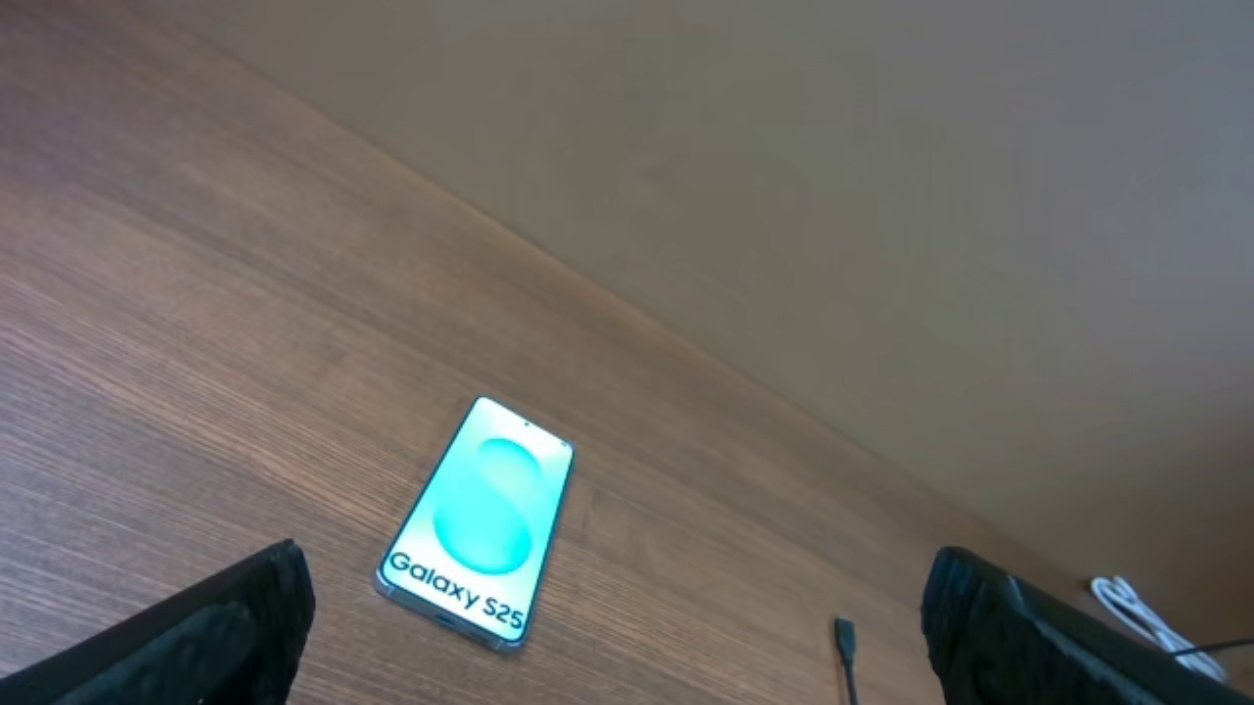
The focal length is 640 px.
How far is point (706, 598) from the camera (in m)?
0.369
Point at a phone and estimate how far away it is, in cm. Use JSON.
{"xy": [463, 561], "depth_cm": 28.1}
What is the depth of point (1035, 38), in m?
0.502
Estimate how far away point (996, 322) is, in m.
0.627
